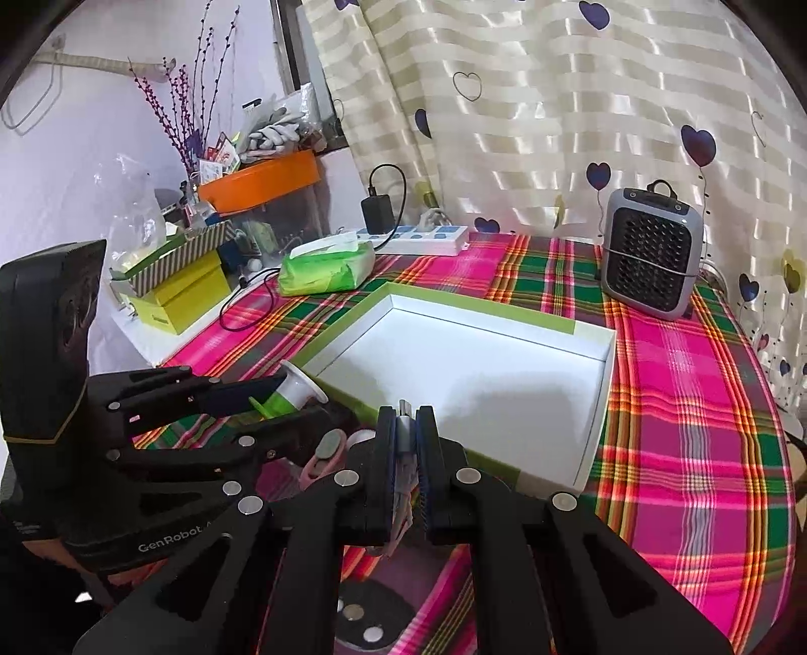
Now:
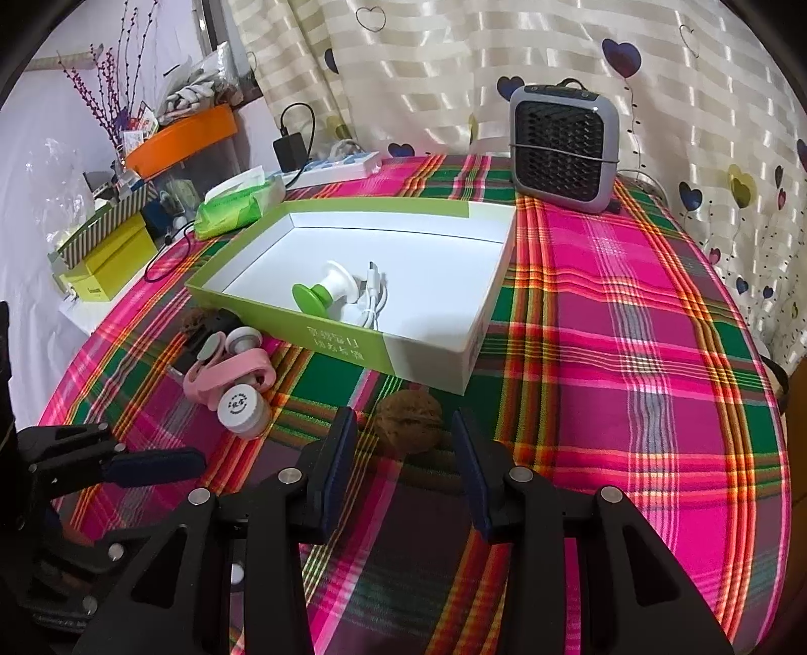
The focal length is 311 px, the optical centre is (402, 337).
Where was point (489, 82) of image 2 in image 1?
[579, 168]
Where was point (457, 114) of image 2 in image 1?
[545, 195]
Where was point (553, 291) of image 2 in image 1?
[637, 414]
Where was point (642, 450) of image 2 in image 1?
[687, 553]
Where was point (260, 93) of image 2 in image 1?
[345, 144]
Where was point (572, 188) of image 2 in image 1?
[656, 298]
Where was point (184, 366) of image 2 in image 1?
[299, 458]
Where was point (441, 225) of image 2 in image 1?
[546, 337]
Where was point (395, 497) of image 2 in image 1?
hidden
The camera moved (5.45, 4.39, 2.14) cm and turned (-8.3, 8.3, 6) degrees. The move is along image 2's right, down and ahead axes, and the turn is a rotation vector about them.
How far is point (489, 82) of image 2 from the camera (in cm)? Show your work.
In image 1: (579, 168)
Lens distortion: too large to triangulate
Depth by eye ~ 31.9 cm
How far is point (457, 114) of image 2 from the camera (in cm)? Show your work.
In image 1: (545, 195)
Lens distortion: too large to triangulate
Depth by eye ~ 39.1 cm
